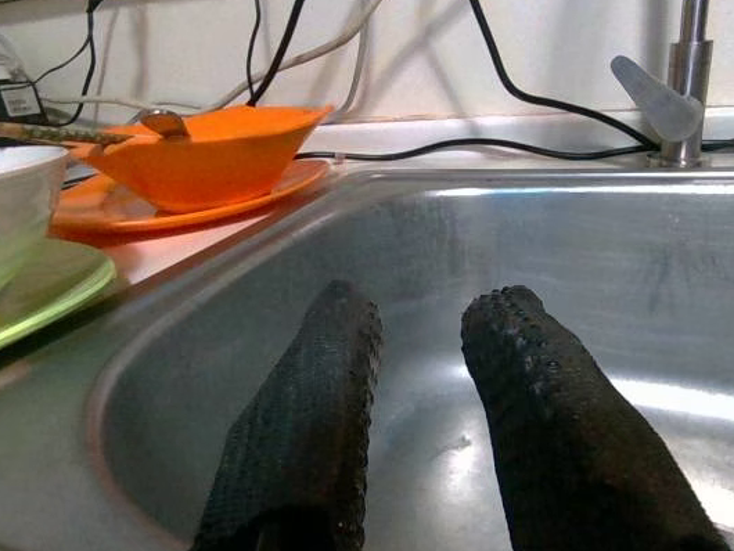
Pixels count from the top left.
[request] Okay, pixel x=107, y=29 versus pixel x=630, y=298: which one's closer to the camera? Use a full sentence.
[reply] Comparing pixel x=107, y=29 and pixel x=630, y=298, the smaller distance from the camera belongs to pixel x=630, y=298.
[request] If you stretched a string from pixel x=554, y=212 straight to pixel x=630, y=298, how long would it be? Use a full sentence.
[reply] As the crow flies, pixel x=554, y=212 to pixel x=630, y=298 is 8.4 cm.
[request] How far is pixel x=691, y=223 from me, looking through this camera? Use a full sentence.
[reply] Pixel x=691, y=223 sits 36.8 cm from the camera.
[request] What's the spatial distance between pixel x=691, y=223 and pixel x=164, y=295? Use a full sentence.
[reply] From pixel x=691, y=223 to pixel x=164, y=295 it is 33.7 cm.
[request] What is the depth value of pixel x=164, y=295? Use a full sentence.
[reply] The camera sees pixel x=164, y=295 at a depth of 27.2 cm.
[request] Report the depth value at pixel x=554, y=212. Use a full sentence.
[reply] Pixel x=554, y=212 sits 40.2 cm from the camera.
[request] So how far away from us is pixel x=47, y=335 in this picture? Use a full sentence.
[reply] The range from the camera to pixel x=47, y=335 is 22.7 cm.
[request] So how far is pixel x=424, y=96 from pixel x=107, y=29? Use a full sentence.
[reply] As the crow flies, pixel x=424, y=96 to pixel x=107, y=29 is 38.8 cm.
